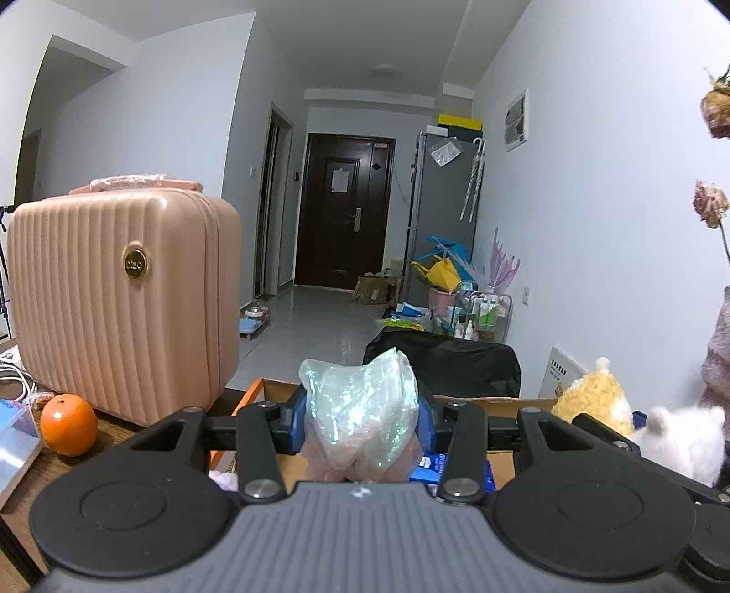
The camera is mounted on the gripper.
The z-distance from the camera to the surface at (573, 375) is 1.02 m.
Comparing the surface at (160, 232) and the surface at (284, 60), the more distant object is the surface at (284, 60).
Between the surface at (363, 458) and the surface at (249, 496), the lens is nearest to the surface at (249, 496).
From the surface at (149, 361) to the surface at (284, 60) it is 3.67 m.
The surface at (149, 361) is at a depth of 0.25 m.
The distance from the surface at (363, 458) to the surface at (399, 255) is 4.48 m.
